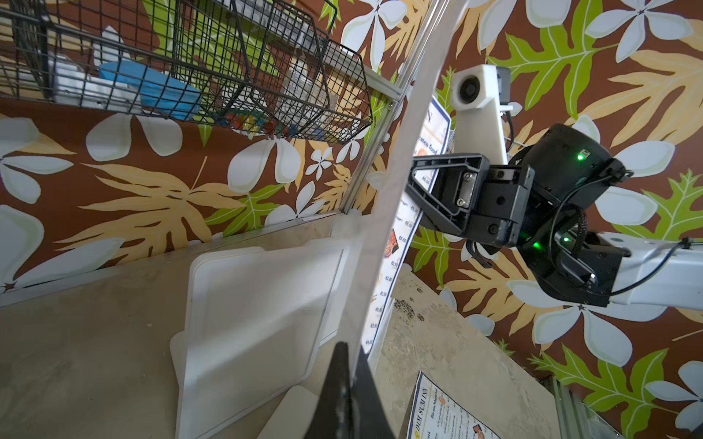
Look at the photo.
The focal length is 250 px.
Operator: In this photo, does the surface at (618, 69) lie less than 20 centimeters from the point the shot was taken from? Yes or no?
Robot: no
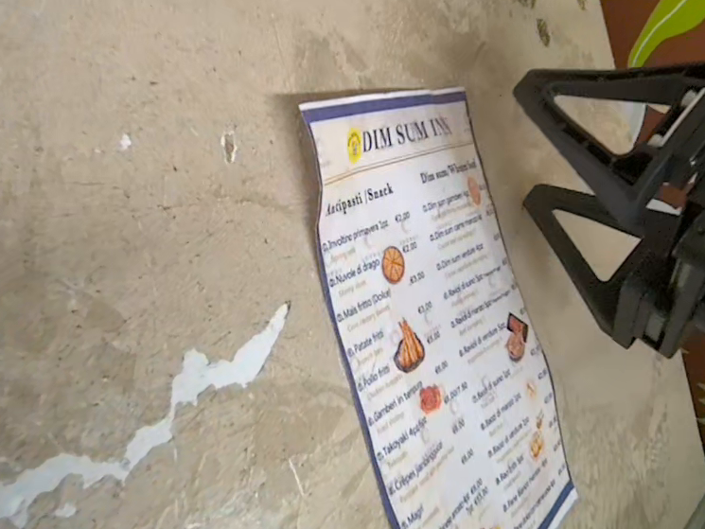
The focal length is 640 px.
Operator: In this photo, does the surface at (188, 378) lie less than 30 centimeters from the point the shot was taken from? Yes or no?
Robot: yes
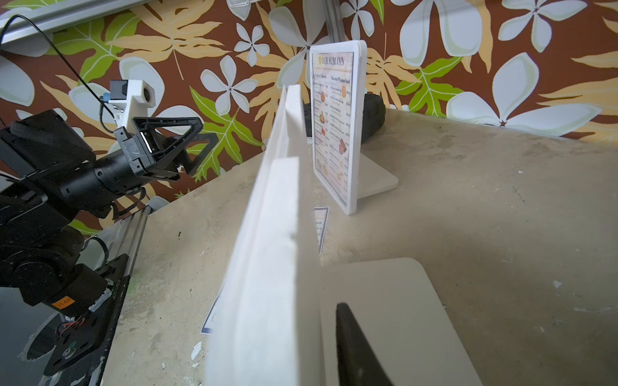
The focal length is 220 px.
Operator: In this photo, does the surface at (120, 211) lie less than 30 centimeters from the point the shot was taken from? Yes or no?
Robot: no
